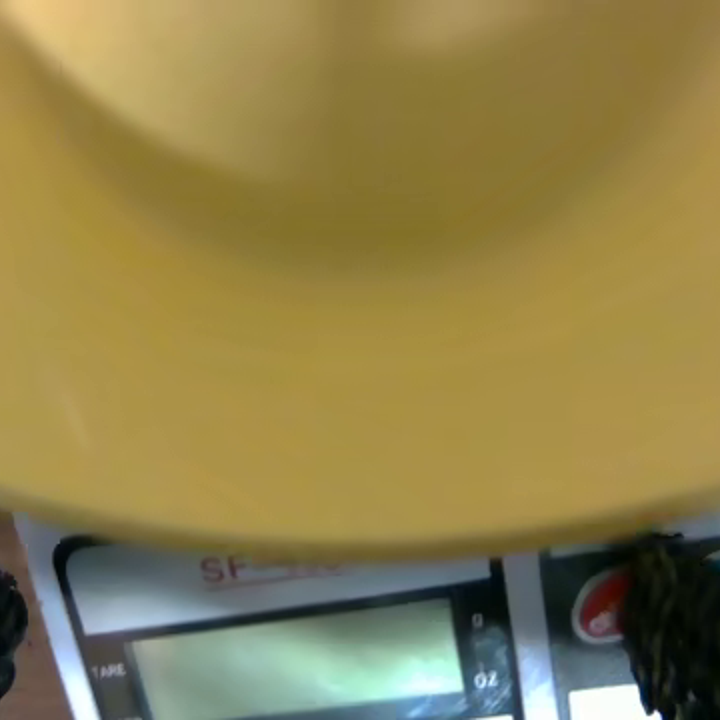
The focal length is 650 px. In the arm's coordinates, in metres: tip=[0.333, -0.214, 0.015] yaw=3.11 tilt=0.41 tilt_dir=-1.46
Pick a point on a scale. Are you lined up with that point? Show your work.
Scale: at (299, 587)
Going straight down, the gripper lands at: (317, 579)
Gap right in the picture ≈ -0.003 m
Gap up in the picture ≈ -0.001 m
Picture right, in the arm's axes = (cos(yaw), sin(yaw)) = (cos(3.11), sin(3.11)) = (-1.000, 0.032)
Picture up, in the arm's axes = (-sin(yaw), cos(yaw)) = (-0.032, -1.000)
Move = gap right × picture right + gap up × picture up = -0.003 × (-1.000, 0.032) + (-0.001) × (-0.032, -1.000) = (0.003, 0.001) m
New position = tip + move = (0.333, -0.214) + (0.003, 0.001) = (0.336, -0.213) m
Length of the move = √(0.003² + 0.001²) = 0.003 m
Lined up (within 0.02 m)? 0.003 < 0.02, so yes
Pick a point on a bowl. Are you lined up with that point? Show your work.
Bowl: at (317, 301)
Going straight down, the gripper lands at: (317, 579)
Gap right in the picture ≈ 0.002 m
Gap up in the picture ≈ 0.041 m
Picture right, in the arm's axes = (cos(yaw), sin(yaw)) = (cos(3.11), sin(3.11)) = (-1.000, 0.032)
Picture up, in the arm's axes = (-sin(yaw), cos(yaw)) = (-0.032, -1.000)
Move = gap right × picture right + gap up × picture up = 0.002 × (-1.000, 0.032) + 0.041 × (-0.032, -1.000) = (-0.003, -0.041) m
New position = tip + move = (0.333, -0.214) + (-0.003, -0.041) = (0.330, -0.255) m
Length of the move = √((-0.003)² + (-0.041)²) = 0.041 m
Lined up (within 0.02 m)? 0.041 ≥ 0.02, so no
